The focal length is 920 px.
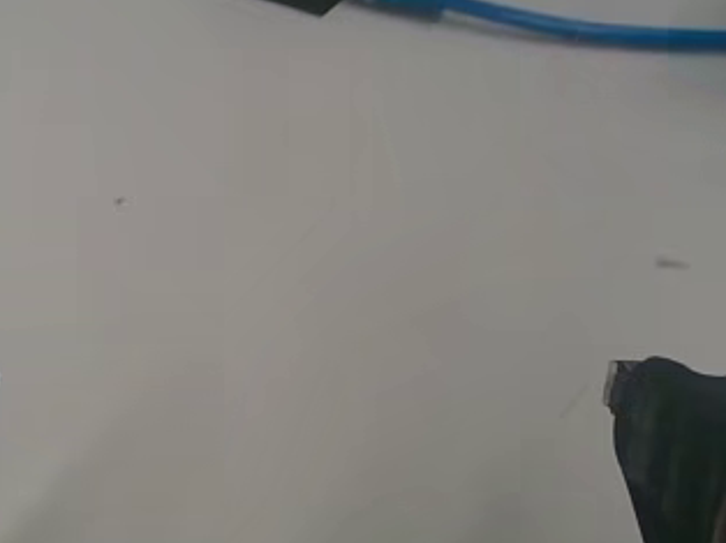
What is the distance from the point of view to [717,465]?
8.4 cm

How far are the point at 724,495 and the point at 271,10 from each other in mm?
229

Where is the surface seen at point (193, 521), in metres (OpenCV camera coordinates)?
(-0.028, 0.042, 0.150)

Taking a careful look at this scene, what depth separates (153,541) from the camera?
0.477 ft

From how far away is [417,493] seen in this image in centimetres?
15.8

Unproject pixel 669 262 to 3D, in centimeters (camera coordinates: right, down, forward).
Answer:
(6.5, -0.2, 20.7)

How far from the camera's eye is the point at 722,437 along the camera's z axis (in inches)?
3.29

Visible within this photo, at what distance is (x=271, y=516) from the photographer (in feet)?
0.503

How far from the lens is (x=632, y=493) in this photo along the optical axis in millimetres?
99

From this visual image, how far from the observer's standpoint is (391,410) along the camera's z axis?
172mm

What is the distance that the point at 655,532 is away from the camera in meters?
0.094

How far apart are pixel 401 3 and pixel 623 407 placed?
0.198m

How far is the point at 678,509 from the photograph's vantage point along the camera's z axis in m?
0.090

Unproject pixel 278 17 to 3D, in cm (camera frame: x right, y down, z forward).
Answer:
(-2.6, -7.7, 27.8)

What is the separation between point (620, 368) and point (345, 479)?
0.068 meters
